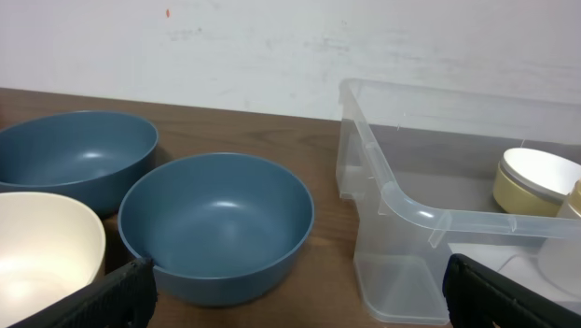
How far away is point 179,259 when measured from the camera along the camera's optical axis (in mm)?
291

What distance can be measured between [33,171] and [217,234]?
23.9 cm

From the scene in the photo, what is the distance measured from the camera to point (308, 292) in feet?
0.908

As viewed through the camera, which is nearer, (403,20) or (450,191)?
(450,191)

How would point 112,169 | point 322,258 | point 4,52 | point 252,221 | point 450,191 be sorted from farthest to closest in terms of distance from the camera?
point 4,52 → point 450,191 → point 112,169 → point 252,221 → point 322,258

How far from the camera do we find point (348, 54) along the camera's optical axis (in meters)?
0.547

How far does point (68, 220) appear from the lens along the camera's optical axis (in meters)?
0.254

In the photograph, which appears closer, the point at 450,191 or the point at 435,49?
the point at 450,191

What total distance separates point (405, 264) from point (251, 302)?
0.135 meters

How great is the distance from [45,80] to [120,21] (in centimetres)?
20.4

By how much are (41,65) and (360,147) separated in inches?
24.77

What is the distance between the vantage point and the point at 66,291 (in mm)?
251

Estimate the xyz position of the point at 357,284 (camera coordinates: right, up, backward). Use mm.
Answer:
(65, -115, -288)

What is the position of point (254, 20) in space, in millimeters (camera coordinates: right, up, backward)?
(-62, 247, -520)

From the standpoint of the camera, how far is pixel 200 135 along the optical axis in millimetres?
508

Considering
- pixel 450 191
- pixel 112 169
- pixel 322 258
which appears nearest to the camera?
pixel 322 258

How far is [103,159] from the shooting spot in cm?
40.6

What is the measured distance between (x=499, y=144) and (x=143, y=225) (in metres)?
0.480

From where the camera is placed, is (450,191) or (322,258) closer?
(322,258)

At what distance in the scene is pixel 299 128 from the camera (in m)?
0.570

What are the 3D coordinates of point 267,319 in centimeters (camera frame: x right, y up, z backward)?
(-1.9, -12.9, -25.1)

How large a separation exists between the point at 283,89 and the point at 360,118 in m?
0.313

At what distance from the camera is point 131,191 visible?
0.270m
